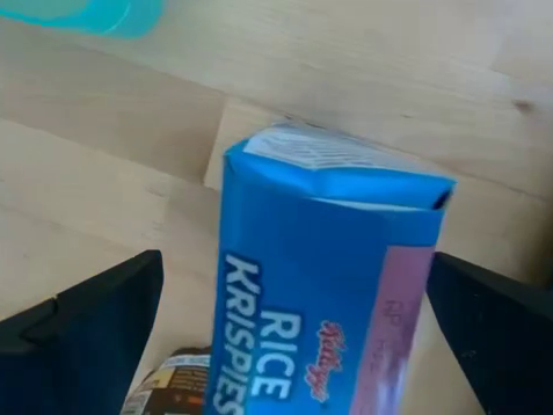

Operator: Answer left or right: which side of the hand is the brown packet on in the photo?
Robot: Left.
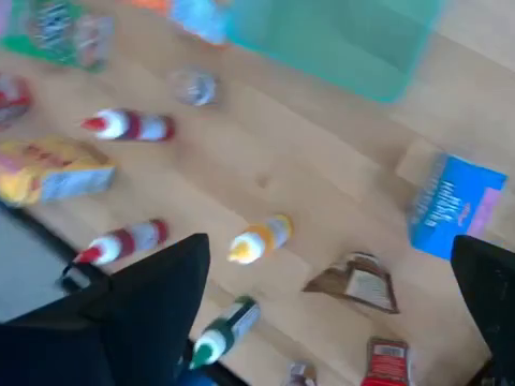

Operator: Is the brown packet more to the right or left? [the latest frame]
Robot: Right.
